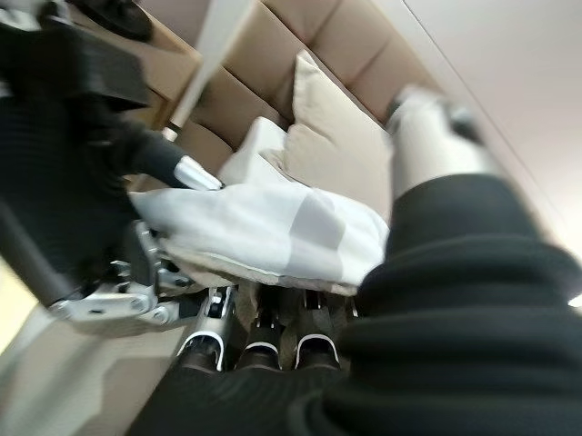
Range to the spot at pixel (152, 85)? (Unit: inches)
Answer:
27.4
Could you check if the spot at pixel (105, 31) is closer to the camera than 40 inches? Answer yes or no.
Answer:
yes
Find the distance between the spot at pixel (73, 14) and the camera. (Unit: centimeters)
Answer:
63.2
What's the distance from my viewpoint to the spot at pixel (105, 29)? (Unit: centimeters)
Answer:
67.6
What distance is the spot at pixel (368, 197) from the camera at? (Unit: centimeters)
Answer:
91.2
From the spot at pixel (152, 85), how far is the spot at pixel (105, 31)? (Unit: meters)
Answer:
0.163
